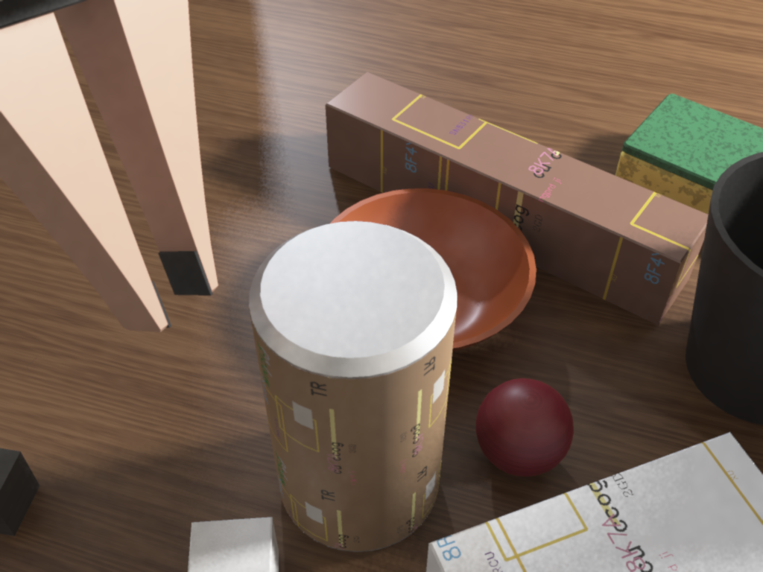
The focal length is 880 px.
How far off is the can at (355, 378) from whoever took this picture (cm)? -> 25.8 centimeters
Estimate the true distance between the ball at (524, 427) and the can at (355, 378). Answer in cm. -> 10.9 centimeters
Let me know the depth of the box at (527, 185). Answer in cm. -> 42.5 centimeters
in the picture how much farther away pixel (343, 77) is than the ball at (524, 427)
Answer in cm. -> 22.1 centimeters
